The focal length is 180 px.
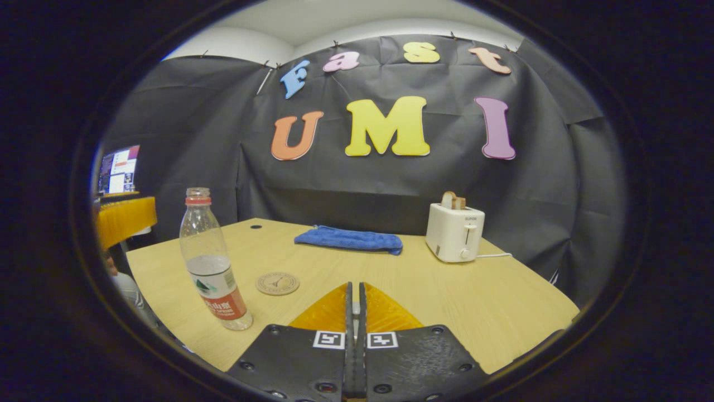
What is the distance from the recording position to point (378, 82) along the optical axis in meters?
0.680

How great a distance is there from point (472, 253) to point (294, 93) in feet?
4.275

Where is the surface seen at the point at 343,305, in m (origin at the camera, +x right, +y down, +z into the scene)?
(-0.010, 0.076, 0.103)

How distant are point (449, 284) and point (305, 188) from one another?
0.721 m

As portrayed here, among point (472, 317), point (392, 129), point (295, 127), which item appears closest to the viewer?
point (472, 317)

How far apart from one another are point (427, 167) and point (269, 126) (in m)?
0.954

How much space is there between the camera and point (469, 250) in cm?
39.6

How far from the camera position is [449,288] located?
298mm

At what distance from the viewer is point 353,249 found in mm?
534

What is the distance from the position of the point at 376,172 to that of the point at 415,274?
1.570 feet

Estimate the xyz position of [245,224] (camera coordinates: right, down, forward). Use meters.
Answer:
(-0.559, 0.101, 0.747)

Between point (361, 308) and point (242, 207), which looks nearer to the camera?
point (361, 308)

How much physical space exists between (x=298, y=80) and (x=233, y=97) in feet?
1.687

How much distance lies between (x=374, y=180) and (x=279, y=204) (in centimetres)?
51.3

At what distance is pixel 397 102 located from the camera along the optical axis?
649mm

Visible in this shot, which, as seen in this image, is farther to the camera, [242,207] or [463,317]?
[242,207]

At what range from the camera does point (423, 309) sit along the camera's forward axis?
0.242 m

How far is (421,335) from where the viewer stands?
59mm

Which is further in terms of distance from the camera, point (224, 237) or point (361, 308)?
point (224, 237)

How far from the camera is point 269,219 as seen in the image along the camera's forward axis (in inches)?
35.85

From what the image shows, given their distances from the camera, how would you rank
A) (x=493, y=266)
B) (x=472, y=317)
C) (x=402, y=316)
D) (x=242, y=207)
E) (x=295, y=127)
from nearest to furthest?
(x=402, y=316), (x=472, y=317), (x=493, y=266), (x=295, y=127), (x=242, y=207)

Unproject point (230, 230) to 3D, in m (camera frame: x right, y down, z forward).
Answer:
(-0.562, 0.118, 0.625)

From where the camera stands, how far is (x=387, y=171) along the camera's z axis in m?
0.689
